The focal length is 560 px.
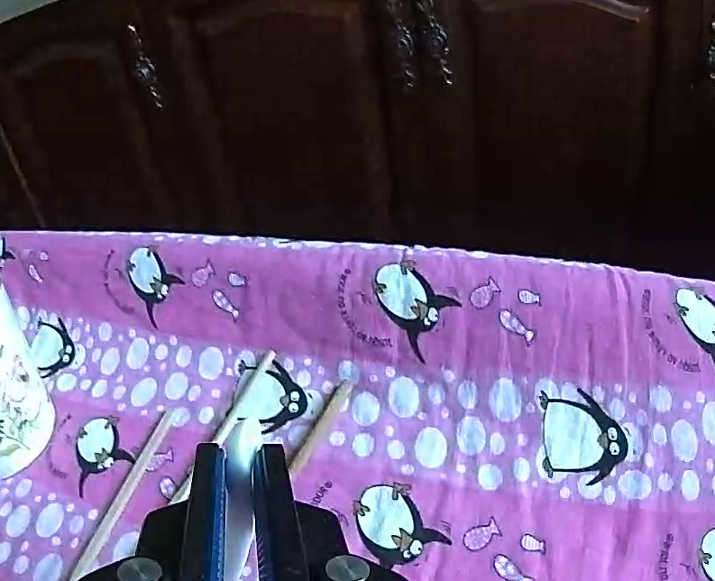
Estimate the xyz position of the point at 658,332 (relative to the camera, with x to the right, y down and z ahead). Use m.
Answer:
(0.182, 0.021, 0.298)

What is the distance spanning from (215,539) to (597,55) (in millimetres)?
746

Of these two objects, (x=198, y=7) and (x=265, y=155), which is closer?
(x=198, y=7)

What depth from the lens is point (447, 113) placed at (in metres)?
0.749

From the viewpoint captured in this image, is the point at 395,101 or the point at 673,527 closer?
the point at 673,527

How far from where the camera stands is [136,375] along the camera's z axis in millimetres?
367

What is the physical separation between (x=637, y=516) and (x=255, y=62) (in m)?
0.733

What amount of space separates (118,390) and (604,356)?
12.55 inches

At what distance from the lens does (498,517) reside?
26.5cm

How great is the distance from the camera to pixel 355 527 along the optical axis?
10.59 inches

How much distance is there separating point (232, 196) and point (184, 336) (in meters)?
0.578

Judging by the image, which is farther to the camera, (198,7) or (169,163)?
(169,163)

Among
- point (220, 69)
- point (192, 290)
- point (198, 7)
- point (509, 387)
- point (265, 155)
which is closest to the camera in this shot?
point (509, 387)

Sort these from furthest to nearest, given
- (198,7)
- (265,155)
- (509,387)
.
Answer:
(265,155), (198,7), (509,387)

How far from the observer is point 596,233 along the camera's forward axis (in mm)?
806

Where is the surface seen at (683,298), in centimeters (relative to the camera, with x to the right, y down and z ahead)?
(20.5, 0.1, 30.2)

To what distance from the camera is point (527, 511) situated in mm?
265

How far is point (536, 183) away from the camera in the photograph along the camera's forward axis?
2.571 ft

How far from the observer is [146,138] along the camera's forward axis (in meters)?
0.871

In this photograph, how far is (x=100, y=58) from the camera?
0.781 metres

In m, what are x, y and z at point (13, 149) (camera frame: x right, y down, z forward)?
(-0.669, -0.298, 0.934)

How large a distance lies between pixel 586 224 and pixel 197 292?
2.087 ft

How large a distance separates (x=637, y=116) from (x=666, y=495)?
589mm
